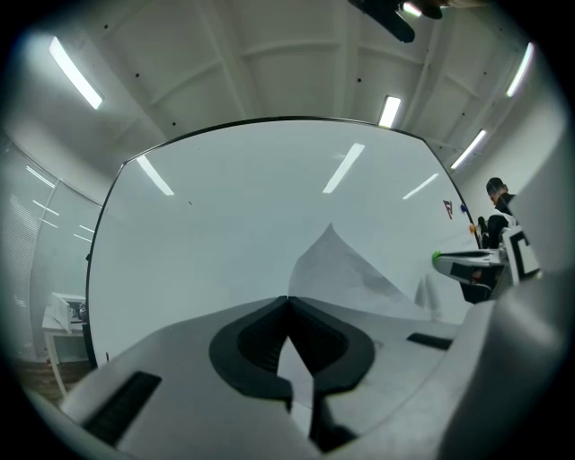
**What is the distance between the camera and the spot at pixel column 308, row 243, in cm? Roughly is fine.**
20

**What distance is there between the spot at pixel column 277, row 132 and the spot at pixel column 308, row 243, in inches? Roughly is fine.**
12

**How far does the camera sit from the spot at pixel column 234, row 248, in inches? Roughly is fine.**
8

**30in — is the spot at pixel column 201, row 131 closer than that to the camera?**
yes

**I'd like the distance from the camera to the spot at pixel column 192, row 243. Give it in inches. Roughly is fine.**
8

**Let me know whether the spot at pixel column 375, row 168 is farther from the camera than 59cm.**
no

